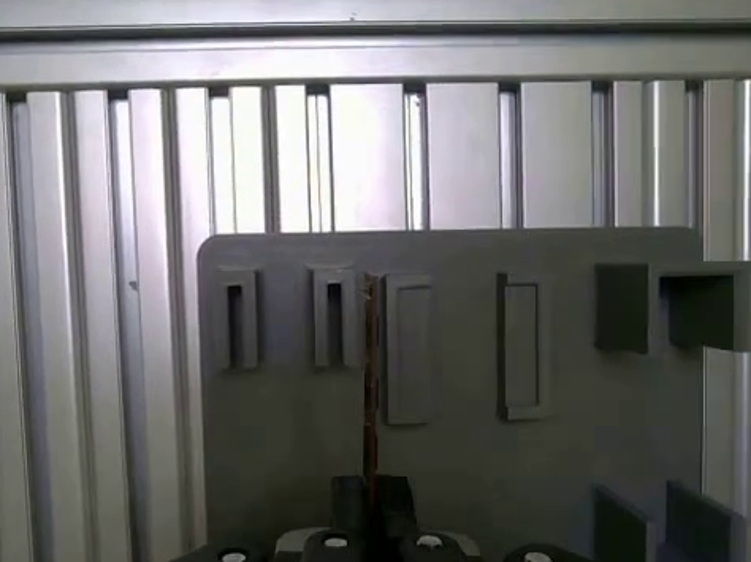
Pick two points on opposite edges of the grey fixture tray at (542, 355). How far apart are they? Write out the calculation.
Actual size ~ 20.5 cm
Opposite edges: (205, 410), (701, 410)
Size in pixels = 701 - 205 = 496 px
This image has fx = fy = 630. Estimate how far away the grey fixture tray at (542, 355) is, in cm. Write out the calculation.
Distance from the camera = focal length * actual size / size in pixels = 630 * 20.5 / 496 = 26.0 cm
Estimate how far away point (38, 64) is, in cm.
24.5
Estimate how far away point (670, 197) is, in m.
0.260
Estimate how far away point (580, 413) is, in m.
0.256
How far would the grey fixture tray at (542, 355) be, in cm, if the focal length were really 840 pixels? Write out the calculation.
Distance from the camera = focal length * actual size / size in pixels = 840 * 20.5 / 496 = 34.7 cm
